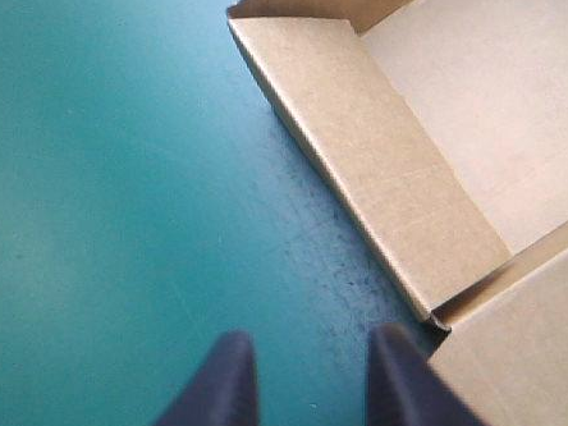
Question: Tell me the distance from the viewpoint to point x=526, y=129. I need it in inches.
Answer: Approx. 15.5 in.

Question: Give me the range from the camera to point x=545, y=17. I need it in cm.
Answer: Approx. 40.6 cm.

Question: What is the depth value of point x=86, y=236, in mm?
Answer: Approx. 441 mm.

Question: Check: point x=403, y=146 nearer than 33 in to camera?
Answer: Yes.

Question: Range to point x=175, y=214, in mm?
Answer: Approx. 432 mm.

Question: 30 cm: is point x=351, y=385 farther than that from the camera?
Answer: Yes.

